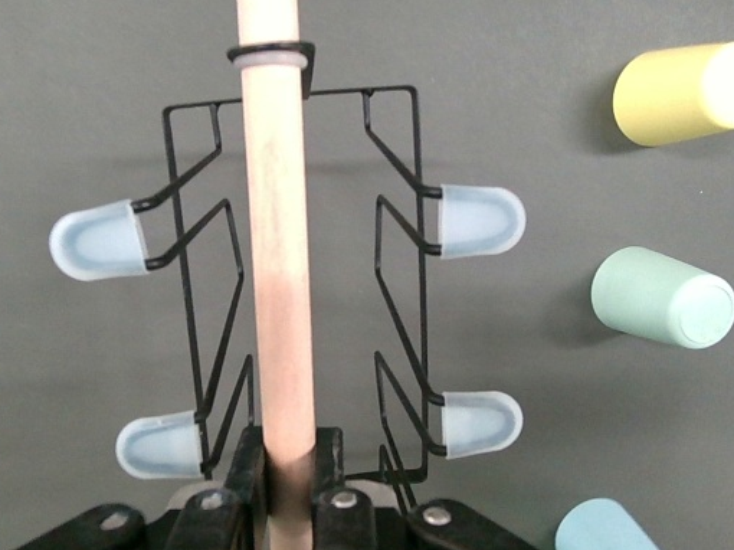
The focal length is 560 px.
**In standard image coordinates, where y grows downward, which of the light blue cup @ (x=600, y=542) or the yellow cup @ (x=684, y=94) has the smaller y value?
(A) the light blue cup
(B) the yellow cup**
(B) the yellow cup

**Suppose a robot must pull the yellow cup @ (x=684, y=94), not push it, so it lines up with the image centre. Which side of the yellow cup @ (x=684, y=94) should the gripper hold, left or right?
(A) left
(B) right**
(A) left

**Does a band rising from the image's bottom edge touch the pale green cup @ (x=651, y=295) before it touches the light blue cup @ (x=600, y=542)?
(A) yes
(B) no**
(B) no

